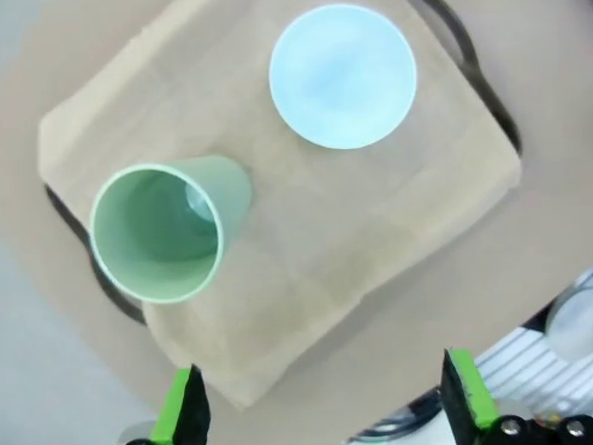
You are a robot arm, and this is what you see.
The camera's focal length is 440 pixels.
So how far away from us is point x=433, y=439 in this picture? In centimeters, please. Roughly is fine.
56 cm from the camera.
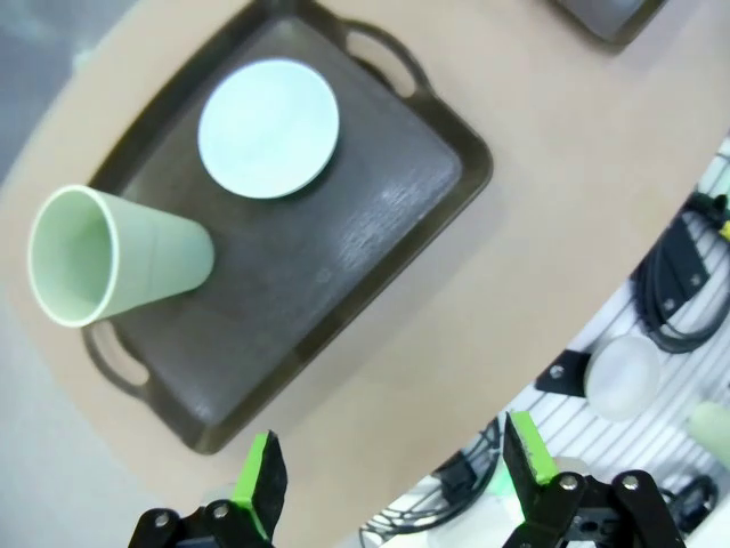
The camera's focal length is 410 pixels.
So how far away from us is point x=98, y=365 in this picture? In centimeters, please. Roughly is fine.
35 cm from the camera.
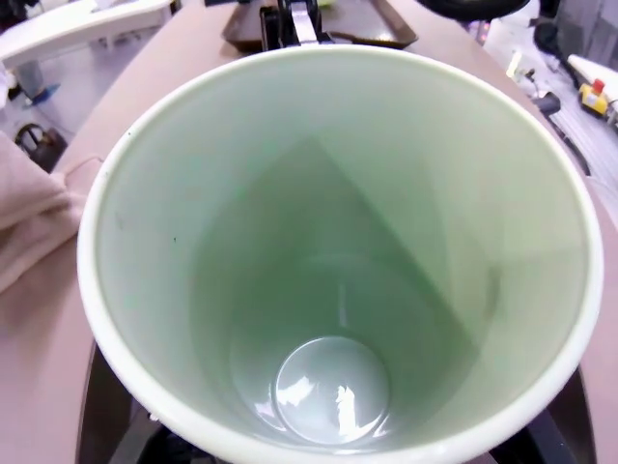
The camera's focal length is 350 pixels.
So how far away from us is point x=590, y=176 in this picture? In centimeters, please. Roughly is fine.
53 cm from the camera.
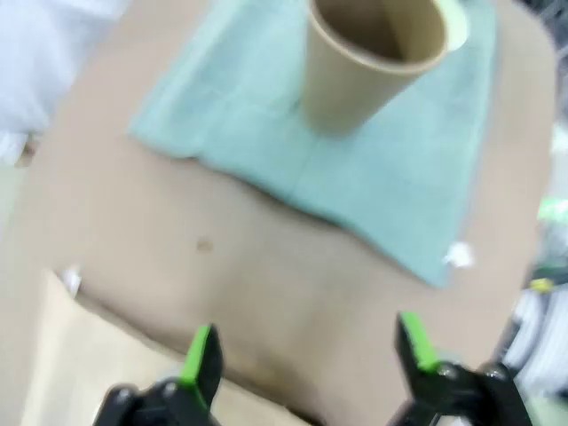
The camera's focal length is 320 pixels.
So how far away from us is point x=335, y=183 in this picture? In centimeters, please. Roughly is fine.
30 cm from the camera.
